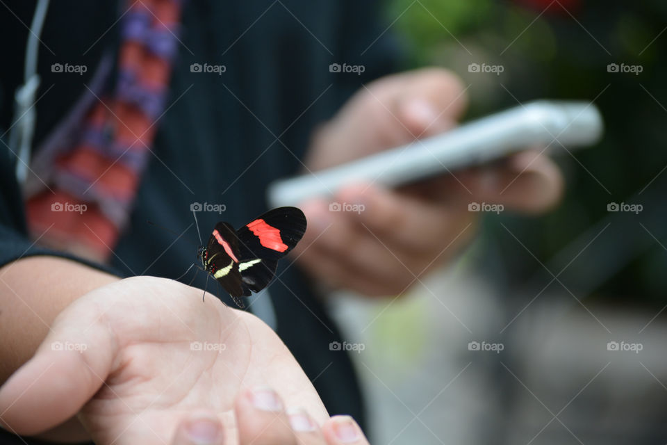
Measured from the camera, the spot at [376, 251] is 13.6 in away.
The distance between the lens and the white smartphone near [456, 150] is 12.8 in.
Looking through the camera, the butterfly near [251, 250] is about 9.6 in away.
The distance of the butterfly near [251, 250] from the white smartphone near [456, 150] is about 4.6 in.
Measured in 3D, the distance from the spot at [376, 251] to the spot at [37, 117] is 5.7 in.
